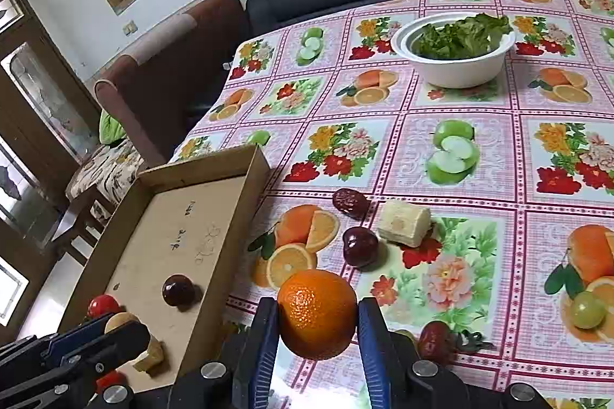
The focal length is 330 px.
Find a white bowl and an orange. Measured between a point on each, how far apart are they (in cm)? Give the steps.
White bowl: at (473, 71), depth ≈ 29.1 cm
Orange: at (317, 302), depth ≈ 11.6 cm
Difference across the image ≈ 24.6 cm
Depth difference = 29.1 − 11.6 = 17.5 cm
Straight-line distance = √(difference across the image² + depth difference²) = √(24.6² + 17.5²) = 30.2 cm
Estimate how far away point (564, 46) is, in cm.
30.7
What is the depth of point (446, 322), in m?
0.192
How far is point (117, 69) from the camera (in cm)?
109.0
